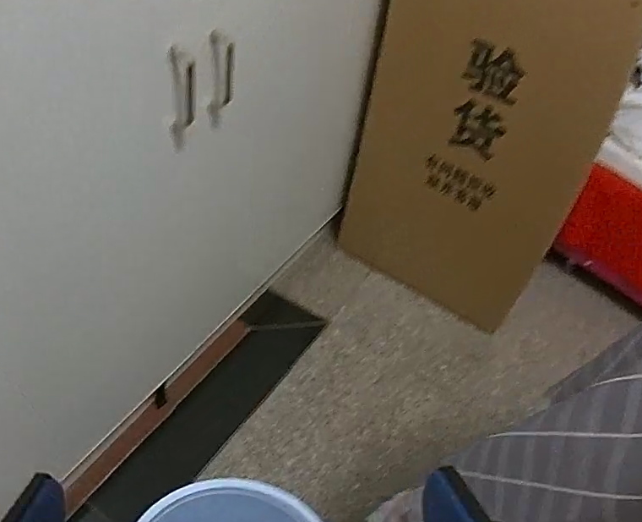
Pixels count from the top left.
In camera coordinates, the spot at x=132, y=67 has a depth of 0.458 m.
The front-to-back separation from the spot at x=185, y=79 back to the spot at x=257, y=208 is 0.321 m.
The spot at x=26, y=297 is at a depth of 0.461 m.
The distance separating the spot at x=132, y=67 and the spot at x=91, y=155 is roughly 0.096 m.
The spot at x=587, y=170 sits 0.864 m from the camera.
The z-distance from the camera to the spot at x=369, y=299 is 1.160 m.
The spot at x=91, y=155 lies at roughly 0.464 m from the camera.
